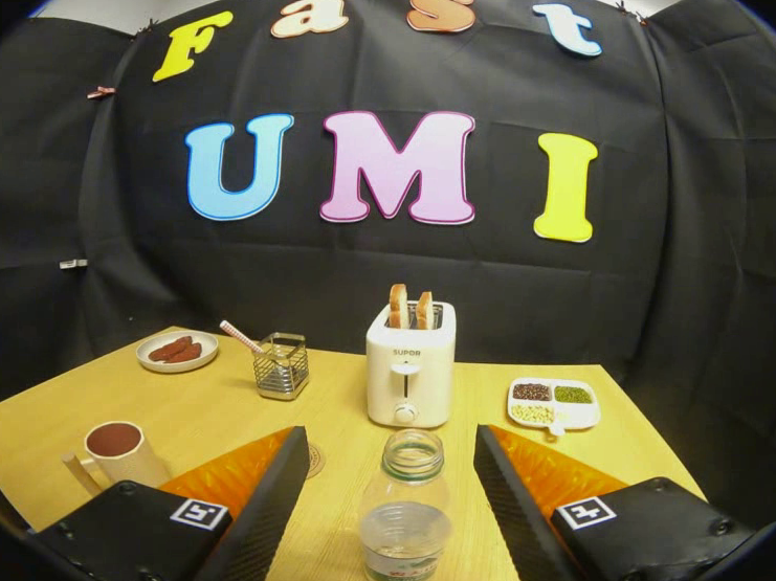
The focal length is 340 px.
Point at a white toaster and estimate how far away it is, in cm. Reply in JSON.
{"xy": [408, 353], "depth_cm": 42.7}
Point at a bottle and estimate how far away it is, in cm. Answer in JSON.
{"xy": [403, 505], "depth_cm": 16.8}
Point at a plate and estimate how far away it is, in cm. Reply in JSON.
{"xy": [203, 337], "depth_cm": 72.6}
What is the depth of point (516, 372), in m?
0.644
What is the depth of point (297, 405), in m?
0.512
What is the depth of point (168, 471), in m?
0.300
